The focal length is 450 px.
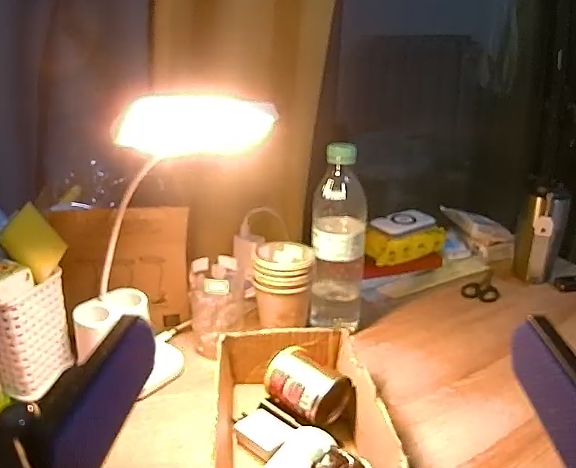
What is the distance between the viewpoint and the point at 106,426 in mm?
89

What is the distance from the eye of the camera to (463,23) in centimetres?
92.2

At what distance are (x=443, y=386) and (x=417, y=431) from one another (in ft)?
0.270

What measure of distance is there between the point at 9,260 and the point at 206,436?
246 millimetres

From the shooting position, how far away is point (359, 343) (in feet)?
1.770

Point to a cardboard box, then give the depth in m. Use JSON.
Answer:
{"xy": [399, 464], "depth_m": 0.278}

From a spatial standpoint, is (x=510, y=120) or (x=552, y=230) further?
(x=510, y=120)

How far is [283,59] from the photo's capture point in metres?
0.587

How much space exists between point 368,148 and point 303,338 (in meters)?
0.507

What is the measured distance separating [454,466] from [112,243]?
390mm

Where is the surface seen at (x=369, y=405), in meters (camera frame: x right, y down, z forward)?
(0.066, 0.145, 0.353)

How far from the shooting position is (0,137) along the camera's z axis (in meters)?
0.477

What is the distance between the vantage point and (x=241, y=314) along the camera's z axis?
496 millimetres

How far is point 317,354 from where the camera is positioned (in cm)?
45.2

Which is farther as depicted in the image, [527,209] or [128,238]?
[527,209]

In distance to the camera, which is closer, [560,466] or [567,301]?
[560,466]

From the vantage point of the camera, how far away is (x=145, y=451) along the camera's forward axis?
35.6 centimetres

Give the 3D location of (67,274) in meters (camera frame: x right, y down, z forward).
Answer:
(-0.252, 0.050, 0.472)

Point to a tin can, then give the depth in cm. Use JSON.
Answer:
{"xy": [307, 387], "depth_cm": 37.9}
